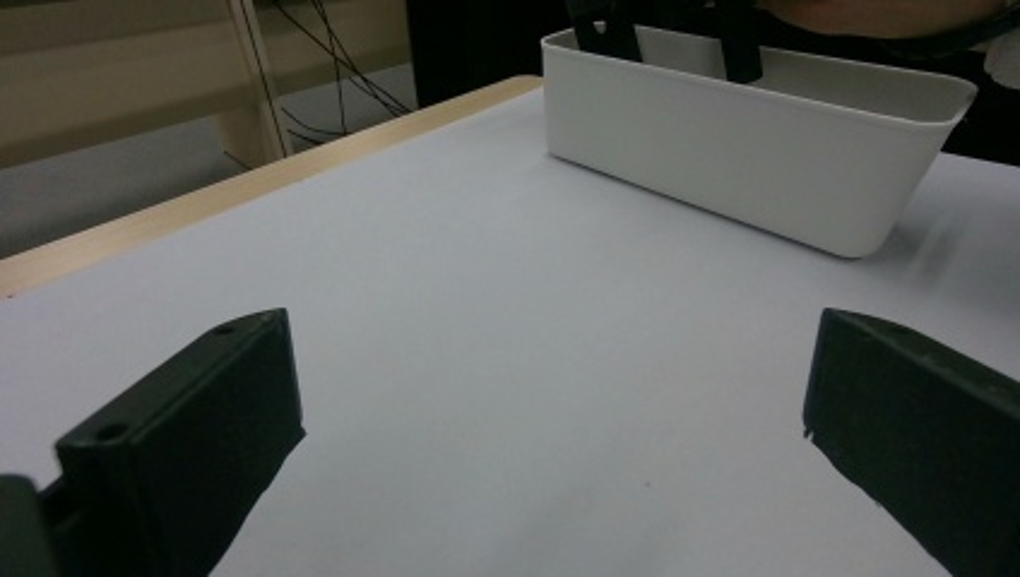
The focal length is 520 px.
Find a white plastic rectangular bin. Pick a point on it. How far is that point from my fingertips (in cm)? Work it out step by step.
Where the fingertips would meet: at (554, 323), depth ≈ 11.4 cm
White plastic rectangular bin: at (797, 150), depth ≈ 31.8 cm
Ahead = object depth - fingertip depth = 31.8 - 11.4 = 20.4 cm
Right of the fingertips ≈ 16.6 cm
Down from the fingertips ≈ -9.3 cm
Straight-line distance = sqrt(ahead^2 + right^2 + down^2) = sqrt(20.4^2 + 16.6^2 + (-9.3)^2) = 27.9 cm
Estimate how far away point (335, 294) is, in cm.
31.8
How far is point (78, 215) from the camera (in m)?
1.657
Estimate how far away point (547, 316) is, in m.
0.302
